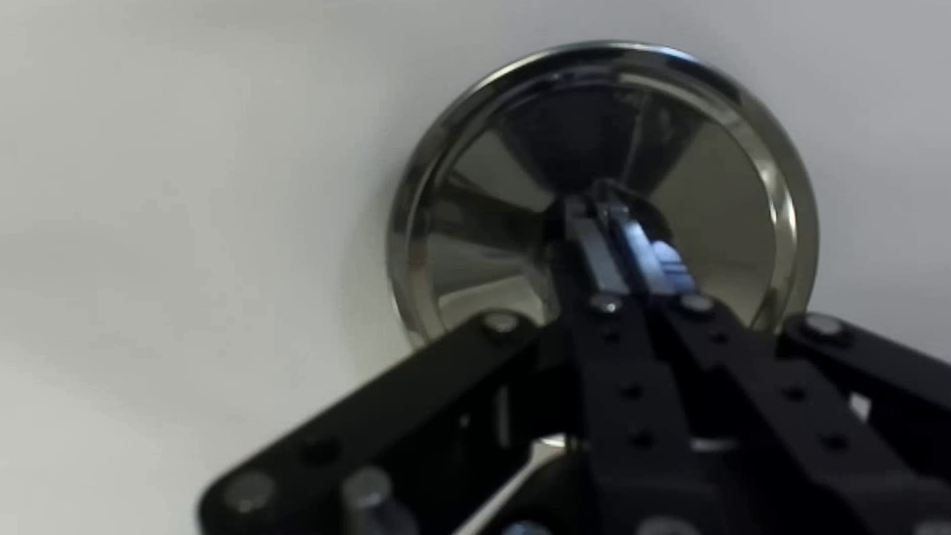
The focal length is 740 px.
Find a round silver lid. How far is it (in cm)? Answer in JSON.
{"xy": [612, 114], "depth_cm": 18.2}
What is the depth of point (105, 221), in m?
0.197
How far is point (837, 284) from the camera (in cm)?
19.8
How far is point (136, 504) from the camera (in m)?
0.221
